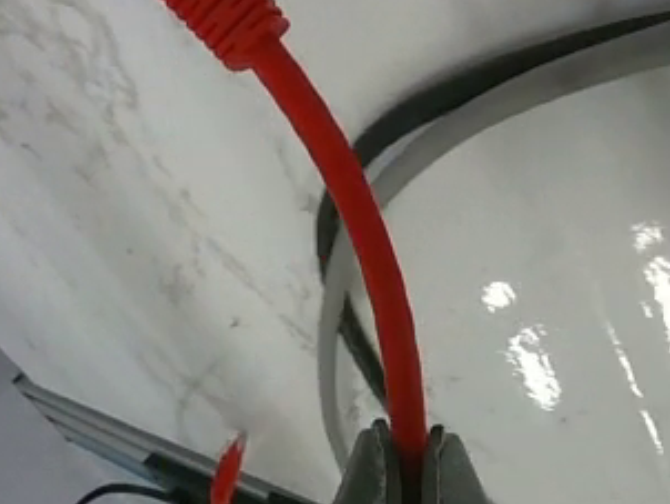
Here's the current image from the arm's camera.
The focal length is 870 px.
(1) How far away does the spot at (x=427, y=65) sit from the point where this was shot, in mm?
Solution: 176 mm
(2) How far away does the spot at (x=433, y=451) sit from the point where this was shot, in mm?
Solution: 127 mm
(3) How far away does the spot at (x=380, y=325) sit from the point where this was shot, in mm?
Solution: 132 mm
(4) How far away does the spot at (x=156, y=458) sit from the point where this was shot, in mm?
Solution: 598 mm
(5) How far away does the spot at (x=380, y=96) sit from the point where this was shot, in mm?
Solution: 192 mm
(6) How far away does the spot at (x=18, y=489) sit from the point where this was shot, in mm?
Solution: 786 mm
